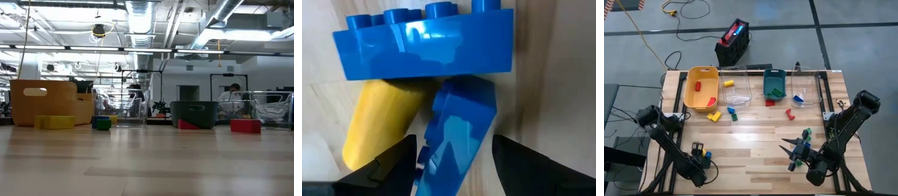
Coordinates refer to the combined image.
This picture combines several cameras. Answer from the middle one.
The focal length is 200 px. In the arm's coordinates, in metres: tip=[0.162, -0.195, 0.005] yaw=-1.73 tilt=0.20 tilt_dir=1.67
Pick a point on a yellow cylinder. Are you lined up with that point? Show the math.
Yellow cylinder: pixel (379, 120)
Going straight down, the gripper lands at: (452, 144)
Gap right in the image ~ -0.030 m
Gap up in the image ~ 0.023 m
Image right, in the arm's axes = (cos(yaw), sin(yaw)) = (cos(-1.73), sin(-1.73)) = (-0.159, -0.987)
Image up, in the arm's axes = (-sin(yaw), cos(yaw)) = (0.987, -0.159)
Move = gap right * image right + gap up * image up = -0.030 * (-0.159, -0.987) + 0.023 * (0.987, -0.159) = (0.027, 0.026) m
Target = tip + move = (0.162, -0.195) + (0.027, 0.026) = (0.189, -0.169) m
Length of the move = sqrt(0.027**2 + 0.026**2) = 0.037 m
Lined up (within 0.02 m)? 0.037 >= 0.02, so no
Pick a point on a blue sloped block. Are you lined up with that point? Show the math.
Blue sloped block: pixel (457, 150)
Going straight down, the gripper lands at: (452, 144)
Gap right in the image ~ 0.004 m
Gap up in the image ~ 0.012 m, ignoring height (the point only appears below the landing spot because of the viewpoint)
Image right, in the arm's axes = (cos(yaw), sin(yaw)) = (cos(-1.73), sin(-1.73)) = (-0.159, -0.987)
Image up, in the arm's axes = (-sin(yaw), cos(yaw)) = (0.987, -0.159)
Move = gap right * image right + gap up * image up = 0.004 * (-0.159, -0.987) + 0.012 * (0.987, -0.159) = (0.011, -0.006) m
Target = tip + move = (0.162, -0.195) + (0.011, -0.006) = (0.173, -0.201) m
Length of the move = sqrt(0.011**2 + (-0.006)**2) = 0.013 m
Lined up (within 0.02 m)? 0.013 < 0.02, so yes
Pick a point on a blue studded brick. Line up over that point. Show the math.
Blue studded brick: pixel (427, 41)
Going straight down, the gripper lands at: (452, 144)
Gap right in the image ~ -0.006 m
Gap up in the image ~ 0.056 m
Image right, in the arm's axes = (cos(yaw), sin(yaw)) = (cos(-1.73), sin(-1.73)) = (-0.159, -0.987)
Image up, in the arm's axes = (-sin(yaw), cos(yaw)) = (0.987, -0.159)
Move = gap right * image right + gap up * image up = -0.006 * (-0.159, -0.987) + 0.056 * (0.987, -0.159) = (0.056, -0.003) m
Target = tip + move = (0.162, -0.195) + (0.056, -0.003) = (0.218, -0.198) m
Length of the move = sqrt(0.056**2 + (-0.003)**2) = 0.056 m
Lined up before the move (within 0.02 m)? 0.056 >= 0.02, so no
